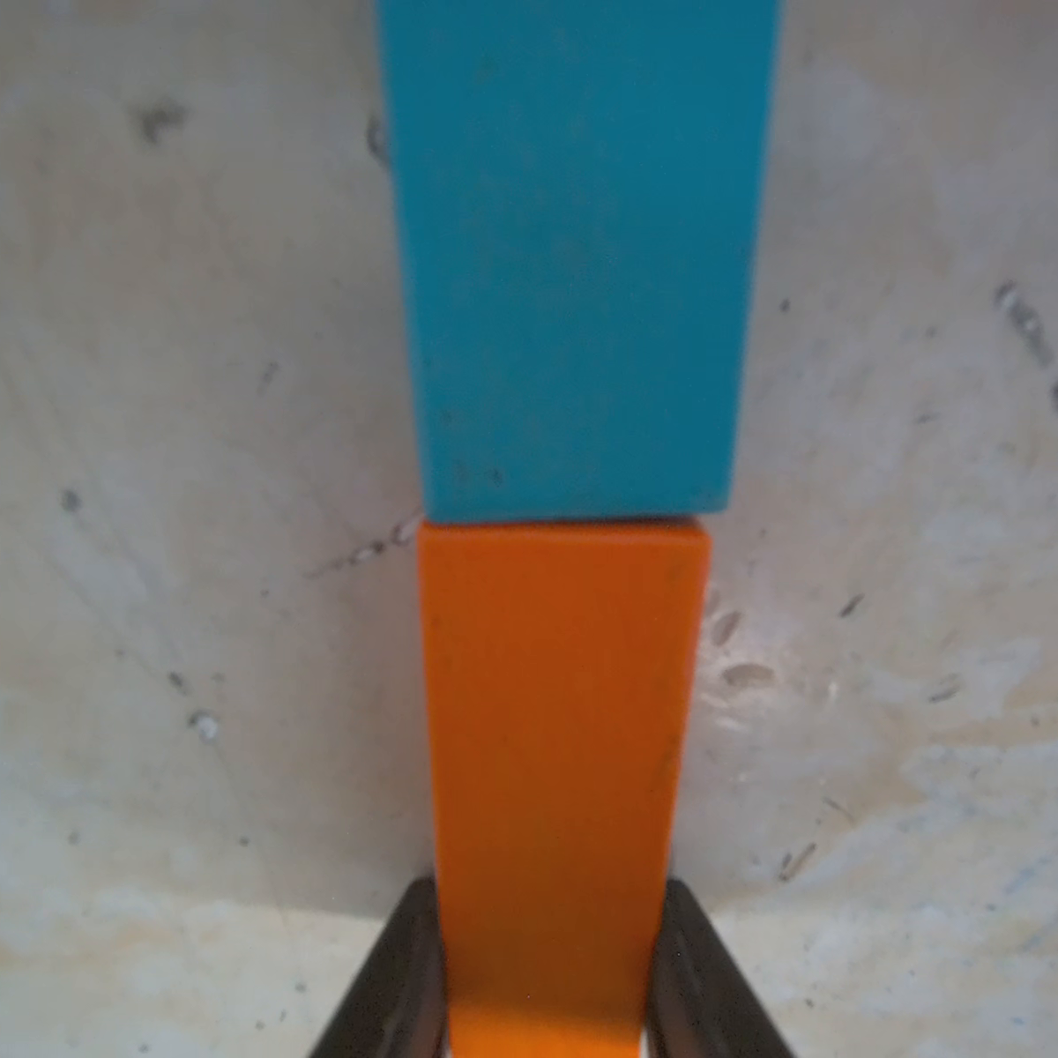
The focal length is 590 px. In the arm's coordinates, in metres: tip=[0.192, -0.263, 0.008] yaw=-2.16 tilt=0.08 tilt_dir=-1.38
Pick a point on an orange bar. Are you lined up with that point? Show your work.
Orange bar: pixel (552, 960)
Where the gripper would land: (530, 896)
Gap right in the image ≈ 0.002 m
Gap up in the image ≈ 0.007 m (as if seen from straight overhead; perspective puts the point's pixel below the landing spot)
Image right, in the arm's axes = (cos(yaw), sin(yaw)) = (cos(-2.16), sin(-2.16)) = (-0.556, -0.831)
Image up, in the arm's axes = (-sin(yaw), cos(yaw)) = (0.831, -0.556)
Move = gap right × image right + gap up × image up = 0.002 × (-0.556, -0.831) + 0.007 × (0.831, -0.556) = (0.005, -0.006) m
Target = tip + move = (0.192, -0.263) + (0.005, -0.006) = (0.197, -0.269) m
Distance to move = √(0.005² + (-0.006)²) = 0.008 m
Lined up (within 0.02 m)? 0.008 < 0.02, so yes
